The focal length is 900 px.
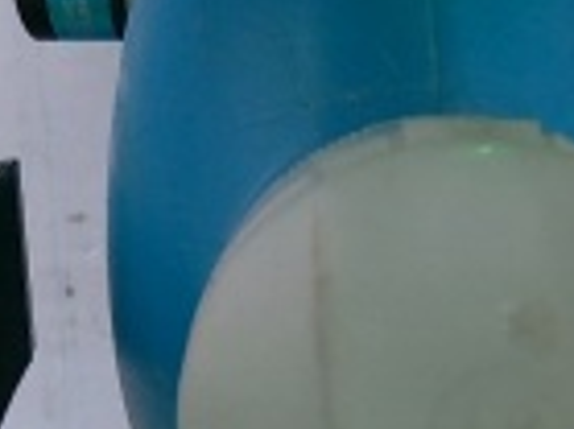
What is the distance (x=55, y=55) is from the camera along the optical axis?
367 mm

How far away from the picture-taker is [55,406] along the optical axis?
0.385m

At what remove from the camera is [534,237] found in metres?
0.061

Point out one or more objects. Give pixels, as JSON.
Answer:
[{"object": "white cap", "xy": [468, 385]}]

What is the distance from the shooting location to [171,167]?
8.7 cm

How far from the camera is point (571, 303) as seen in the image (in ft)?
0.194

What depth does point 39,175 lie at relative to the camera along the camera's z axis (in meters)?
0.373

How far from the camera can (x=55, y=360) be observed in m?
0.383
